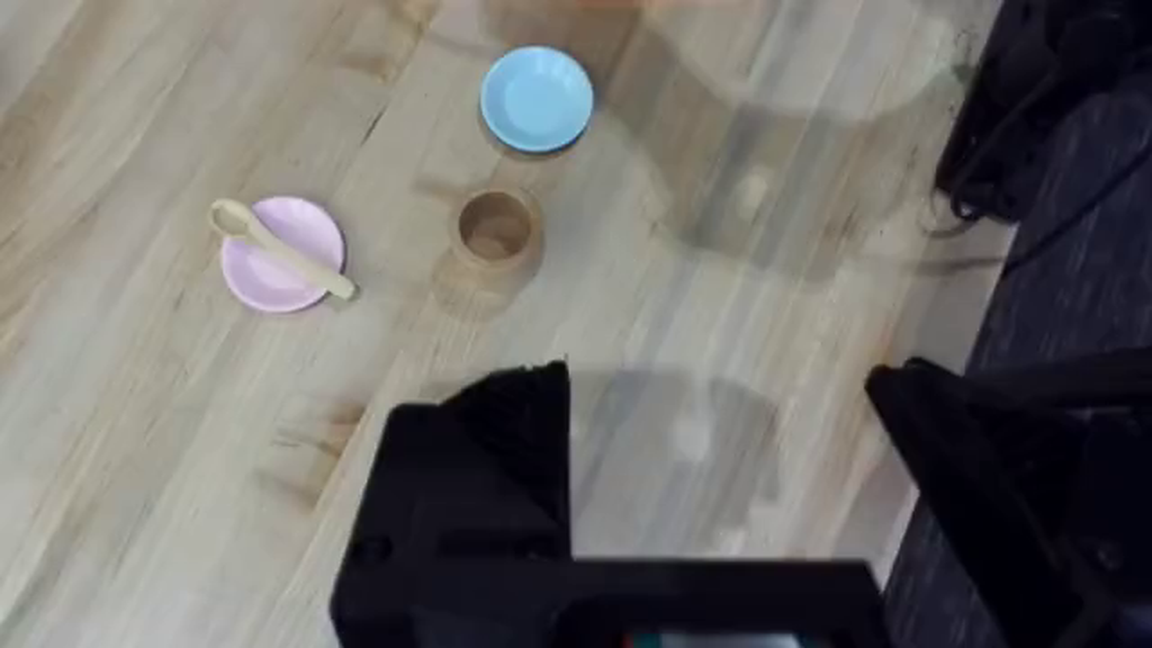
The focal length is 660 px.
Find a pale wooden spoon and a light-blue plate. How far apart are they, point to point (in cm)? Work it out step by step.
Pale wooden spoon: pixel (234, 222), depth ≈ 43.6 cm
Light-blue plate: pixel (537, 87), depth ≈ 46.9 cm
Difference across the image ≈ 22.4 cm
Depth difference = 46.9 − 43.6 = 3.3 cm
Straight-line distance = √(difference across the image² + depth difference²) = √(22.4² + 3.3²) = 22.6 cm
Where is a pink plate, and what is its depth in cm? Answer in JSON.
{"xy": [265, 285], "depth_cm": 43.7}
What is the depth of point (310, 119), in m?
0.462
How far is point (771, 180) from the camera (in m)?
0.471
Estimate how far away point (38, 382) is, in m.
0.424
